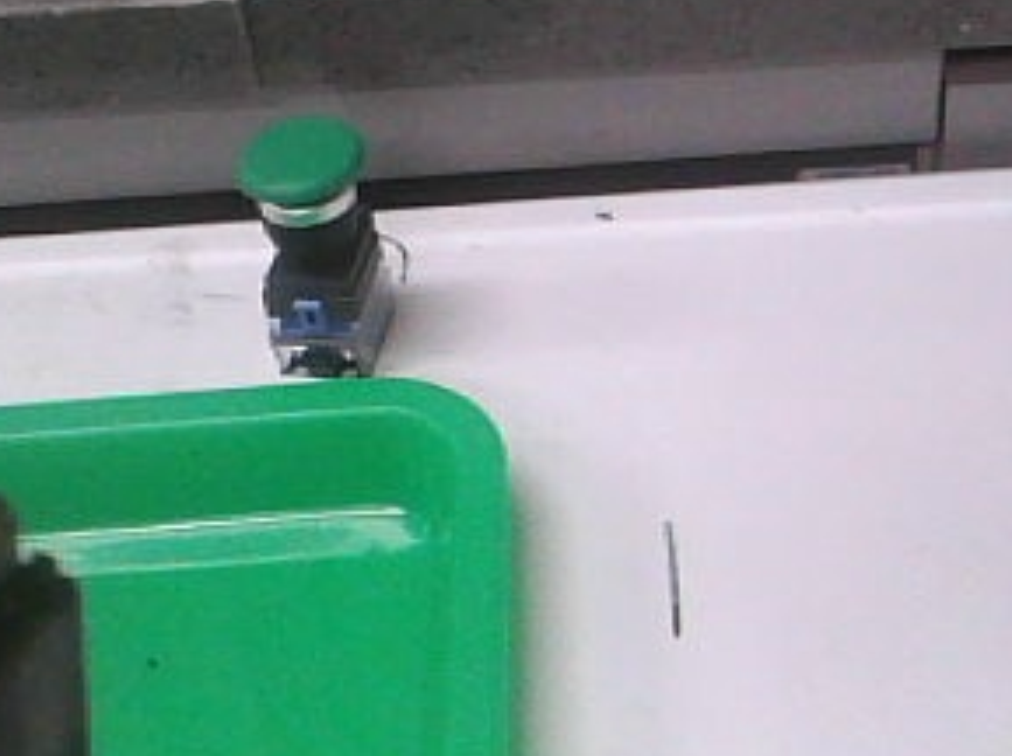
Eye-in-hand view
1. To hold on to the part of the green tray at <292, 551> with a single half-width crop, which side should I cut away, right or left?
right
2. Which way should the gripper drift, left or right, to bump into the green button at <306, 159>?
left
